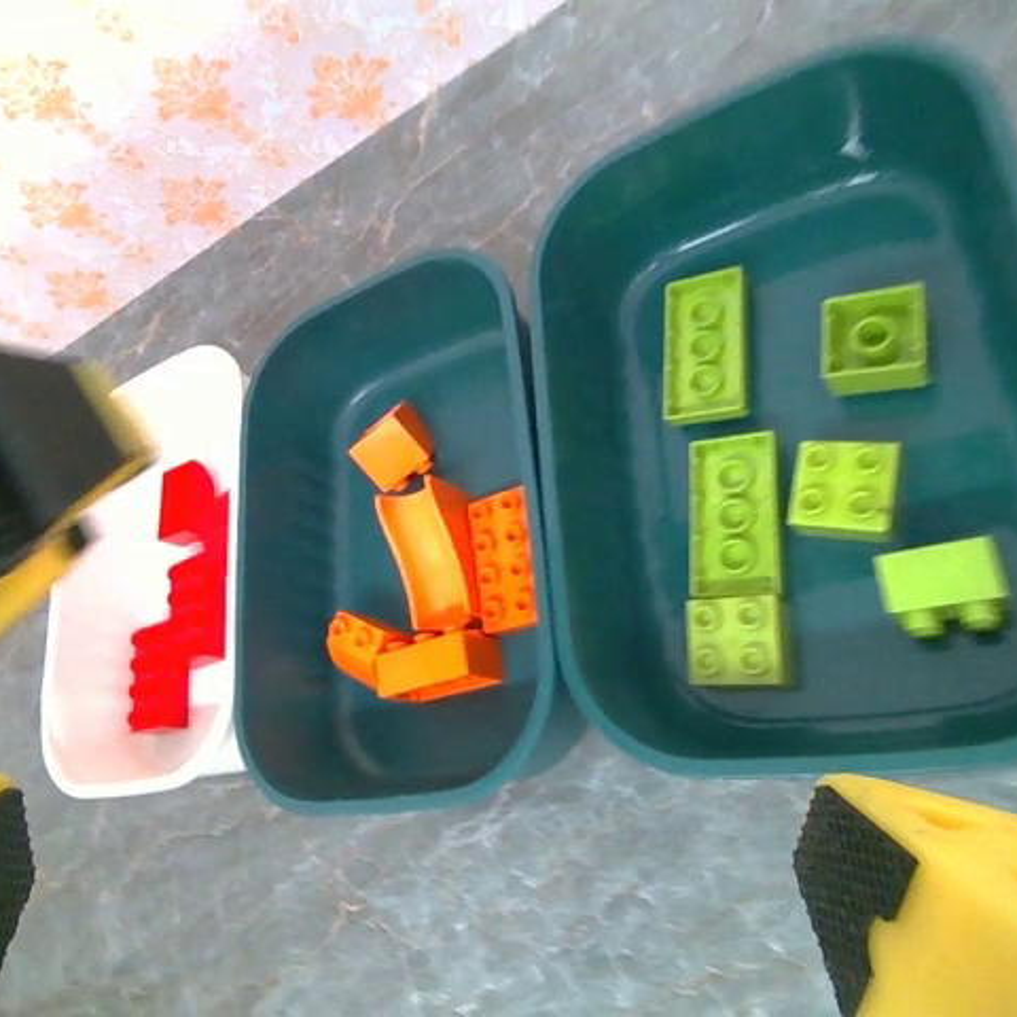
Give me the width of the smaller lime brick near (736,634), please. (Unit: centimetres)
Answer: ~3.3 cm
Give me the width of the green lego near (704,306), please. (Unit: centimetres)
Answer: ~3.2 cm
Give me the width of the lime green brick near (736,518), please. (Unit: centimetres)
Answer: ~3.2 cm
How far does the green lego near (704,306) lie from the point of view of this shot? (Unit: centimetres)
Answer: ~34.9 cm
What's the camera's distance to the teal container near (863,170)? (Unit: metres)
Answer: ~0.325 m
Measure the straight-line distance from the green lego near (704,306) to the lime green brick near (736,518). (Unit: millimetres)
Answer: ~94 mm
